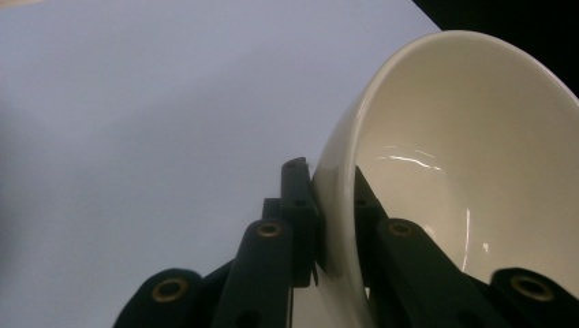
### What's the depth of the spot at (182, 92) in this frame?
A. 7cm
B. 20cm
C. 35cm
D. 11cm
B.

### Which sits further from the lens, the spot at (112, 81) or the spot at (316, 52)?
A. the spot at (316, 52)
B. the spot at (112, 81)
A.

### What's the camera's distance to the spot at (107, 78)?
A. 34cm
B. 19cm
B.

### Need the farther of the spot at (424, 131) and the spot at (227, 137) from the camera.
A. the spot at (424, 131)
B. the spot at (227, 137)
B.

